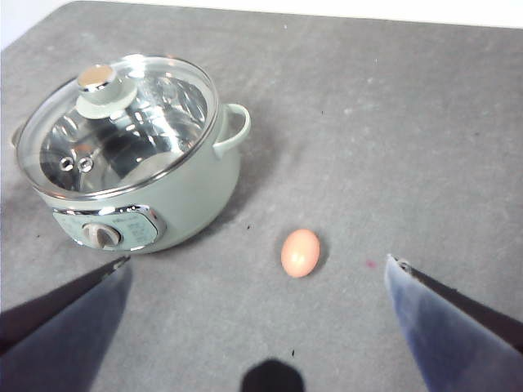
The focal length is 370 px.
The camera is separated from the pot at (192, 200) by 42 cm.
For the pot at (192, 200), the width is 22 cm.
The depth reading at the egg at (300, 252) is 41 cm.
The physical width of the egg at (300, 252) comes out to 4 cm.
